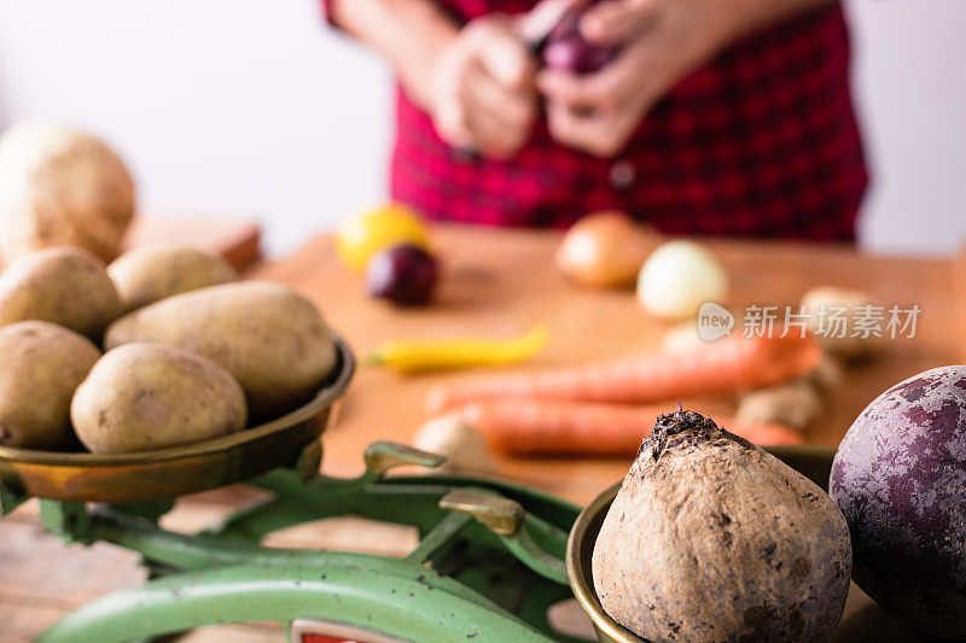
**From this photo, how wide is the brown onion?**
For the brown onion, the width is 67 mm.

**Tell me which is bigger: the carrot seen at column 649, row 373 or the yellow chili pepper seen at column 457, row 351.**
For the carrot seen at column 649, row 373 versus the yellow chili pepper seen at column 457, row 351, the larger object is the carrot.

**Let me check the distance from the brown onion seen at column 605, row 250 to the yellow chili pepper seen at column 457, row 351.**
The vector from the brown onion seen at column 605, row 250 to the yellow chili pepper seen at column 457, row 351 has a length of 137 mm.

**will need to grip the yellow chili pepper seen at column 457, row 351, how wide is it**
The yellow chili pepper seen at column 457, row 351 is roughly 16 mm across.

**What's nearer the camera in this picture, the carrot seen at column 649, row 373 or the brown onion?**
Of the carrot seen at column 649, row 373 and the brown onion, the shallower in depth is the carrot.

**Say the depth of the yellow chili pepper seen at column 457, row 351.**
In this image, the depth of the yellow chili pepper seen at column 457, row 351 is roughly 936 mm.

